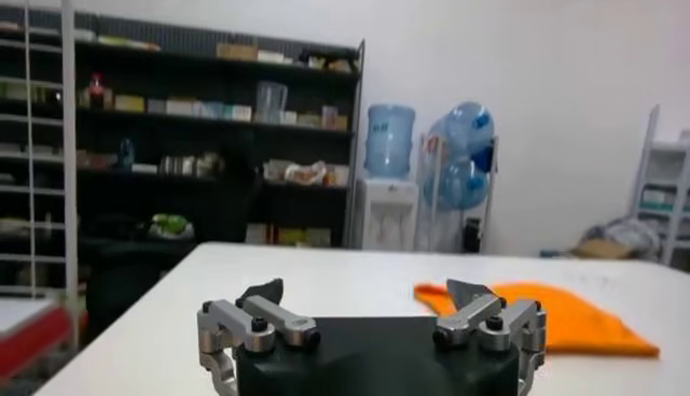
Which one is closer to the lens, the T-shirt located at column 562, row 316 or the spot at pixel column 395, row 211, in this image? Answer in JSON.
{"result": "T-shirt located at column 562, row 316"}
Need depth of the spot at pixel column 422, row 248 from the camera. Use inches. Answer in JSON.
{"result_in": 92.9}
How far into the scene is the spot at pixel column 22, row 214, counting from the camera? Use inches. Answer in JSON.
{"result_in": 72.5}
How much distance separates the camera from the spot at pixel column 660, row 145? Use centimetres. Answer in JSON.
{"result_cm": 247.5}
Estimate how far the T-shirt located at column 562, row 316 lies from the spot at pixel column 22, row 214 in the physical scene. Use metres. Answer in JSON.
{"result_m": 2.425}
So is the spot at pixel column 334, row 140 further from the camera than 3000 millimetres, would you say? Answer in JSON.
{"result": false}
